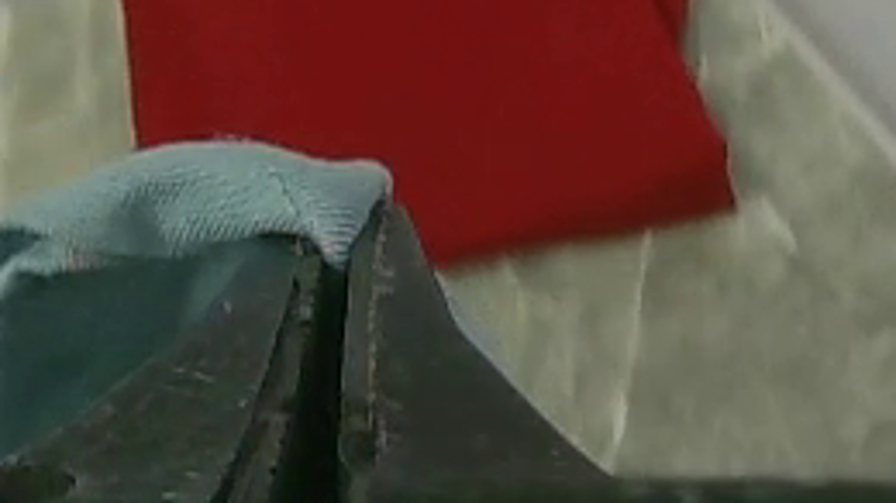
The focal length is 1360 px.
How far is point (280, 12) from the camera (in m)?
0.643
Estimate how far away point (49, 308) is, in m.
0.140
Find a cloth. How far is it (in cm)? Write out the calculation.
Location: (477, 39)
Endpoints: (134, 123), (683, 22)
Size in pixels = sqrt((683 - 134)^2 + (123 - 22)^2) = 558 px
True size ≈ 25.1 cm
Depth = focal length * true size / size in pixels = 1360 * 25.1 / 558 = 61.2 cm
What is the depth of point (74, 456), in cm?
8.1
